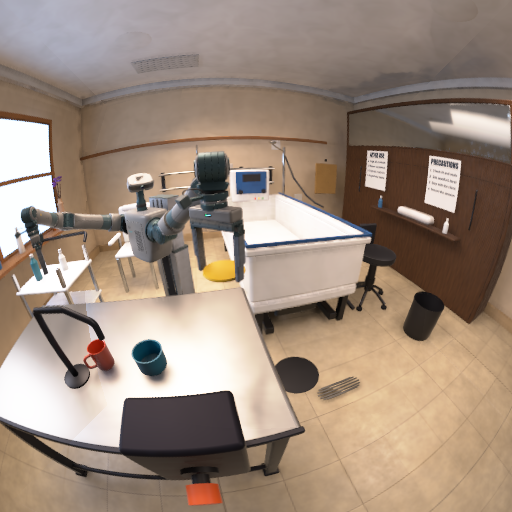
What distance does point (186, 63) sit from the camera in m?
2.22

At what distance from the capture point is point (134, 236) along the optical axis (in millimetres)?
1148

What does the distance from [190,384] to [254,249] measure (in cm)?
95.3

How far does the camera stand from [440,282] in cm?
209.7

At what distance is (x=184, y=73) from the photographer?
8.524 feet

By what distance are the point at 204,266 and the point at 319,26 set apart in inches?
106.51

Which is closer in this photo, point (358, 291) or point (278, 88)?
point (358, 291)

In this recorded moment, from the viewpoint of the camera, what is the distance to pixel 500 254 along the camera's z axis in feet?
4.14

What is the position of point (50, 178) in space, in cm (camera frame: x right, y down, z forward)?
(-288.3, -108.7, 198.5)

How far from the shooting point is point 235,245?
0.49 m

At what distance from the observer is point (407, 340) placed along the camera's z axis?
1663mm

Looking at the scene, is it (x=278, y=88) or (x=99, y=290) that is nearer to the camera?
(x=99, y=290)

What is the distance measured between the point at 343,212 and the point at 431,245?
2093 millimetres

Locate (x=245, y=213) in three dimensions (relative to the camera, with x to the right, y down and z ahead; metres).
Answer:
(-0.170, -0.687, 3.507)

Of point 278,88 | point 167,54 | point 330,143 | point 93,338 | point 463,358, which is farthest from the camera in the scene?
point 330,143

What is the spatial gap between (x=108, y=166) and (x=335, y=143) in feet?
15.15

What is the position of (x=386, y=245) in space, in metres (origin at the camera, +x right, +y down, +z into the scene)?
(2.069, -0.166, 3.065)

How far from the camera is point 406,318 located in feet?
5.86

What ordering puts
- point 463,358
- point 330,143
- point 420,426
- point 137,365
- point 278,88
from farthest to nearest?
point 330,143
point 278,88
point 463,358
point 420,426
point 137,365

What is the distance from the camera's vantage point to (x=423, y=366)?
1348 mm

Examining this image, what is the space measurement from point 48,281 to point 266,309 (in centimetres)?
176.3

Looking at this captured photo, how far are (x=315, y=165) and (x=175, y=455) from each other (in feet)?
14.22

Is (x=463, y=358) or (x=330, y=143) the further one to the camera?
(x=330, y=143)
